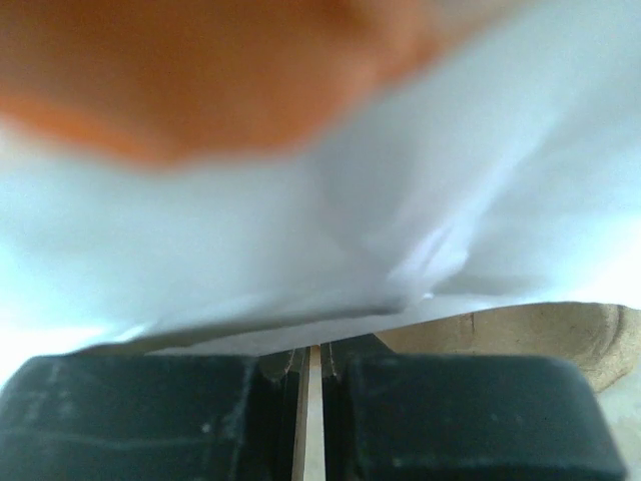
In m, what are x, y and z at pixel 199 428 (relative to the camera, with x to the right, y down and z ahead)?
(-0.009, 0.015, 0.030)

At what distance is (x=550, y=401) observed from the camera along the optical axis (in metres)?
0.031

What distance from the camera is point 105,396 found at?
1.24 inches

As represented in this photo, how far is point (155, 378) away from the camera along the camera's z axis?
3.3cm

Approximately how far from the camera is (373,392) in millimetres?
32

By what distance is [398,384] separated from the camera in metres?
0.032

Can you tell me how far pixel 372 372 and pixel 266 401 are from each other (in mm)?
21

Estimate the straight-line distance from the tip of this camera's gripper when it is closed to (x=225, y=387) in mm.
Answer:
117

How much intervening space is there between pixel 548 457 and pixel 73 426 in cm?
3.6

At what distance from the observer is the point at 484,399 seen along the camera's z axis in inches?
1.24

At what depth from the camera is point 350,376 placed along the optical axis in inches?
1.55

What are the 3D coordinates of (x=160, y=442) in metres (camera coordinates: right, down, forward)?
(-0.012, 0.015, 0.029)

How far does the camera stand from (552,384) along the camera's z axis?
0.032 m

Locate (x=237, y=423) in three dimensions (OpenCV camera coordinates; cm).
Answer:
(-0.7, 1.6, 3.4)

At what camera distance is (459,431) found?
0.030 meters

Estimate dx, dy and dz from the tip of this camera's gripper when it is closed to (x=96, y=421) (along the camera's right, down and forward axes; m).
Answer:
(-0.015, -0.004, -0.119)
